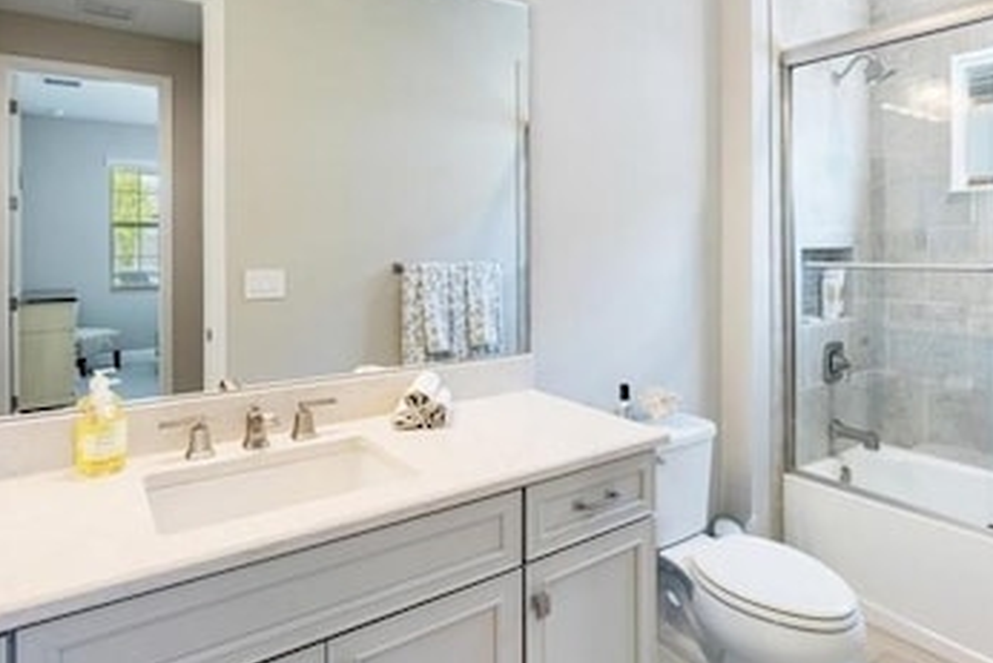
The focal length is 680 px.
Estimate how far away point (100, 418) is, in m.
1.261
